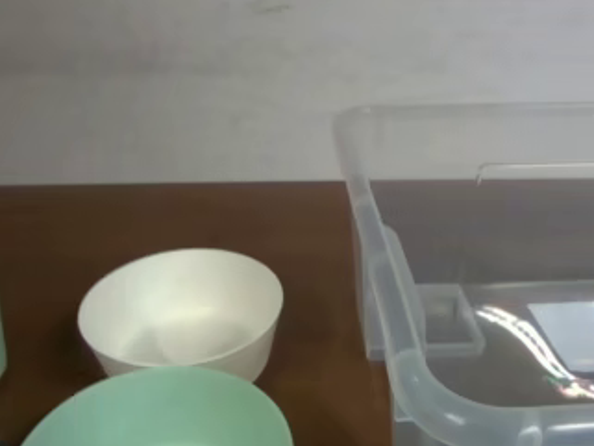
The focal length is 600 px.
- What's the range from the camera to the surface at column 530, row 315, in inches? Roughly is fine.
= 16
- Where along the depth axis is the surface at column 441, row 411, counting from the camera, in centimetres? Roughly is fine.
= 15
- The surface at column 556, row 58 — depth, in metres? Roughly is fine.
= 0.57
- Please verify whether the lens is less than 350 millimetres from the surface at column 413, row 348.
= yes
